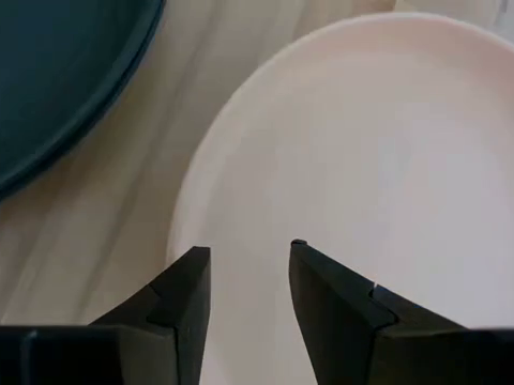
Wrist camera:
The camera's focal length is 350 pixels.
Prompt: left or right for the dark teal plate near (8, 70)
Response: left

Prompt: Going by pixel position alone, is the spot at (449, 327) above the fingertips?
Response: no

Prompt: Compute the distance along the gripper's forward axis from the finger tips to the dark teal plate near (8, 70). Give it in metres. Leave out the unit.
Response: 0.034

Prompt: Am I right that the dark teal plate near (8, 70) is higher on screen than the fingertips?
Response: yes

